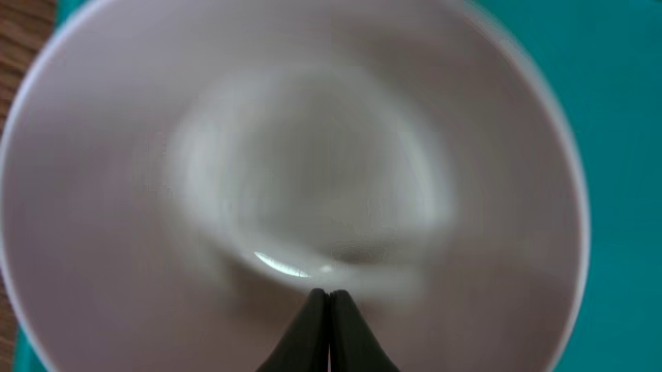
Q: Please tell me the depth of the spot at pixel (568, 123) as seen from the camera. (Unit: cm)
A: Roughly 10.6 cm
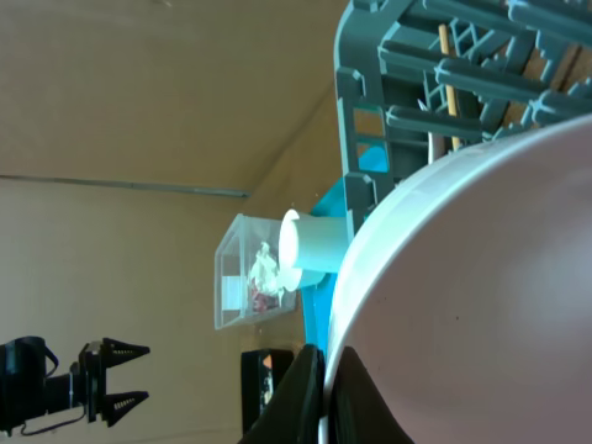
Q: Please tell me the depth of the spot at pixel (84, 19) as seen from the camera. (Unit: cm)
A: Roughly 46.4 cm
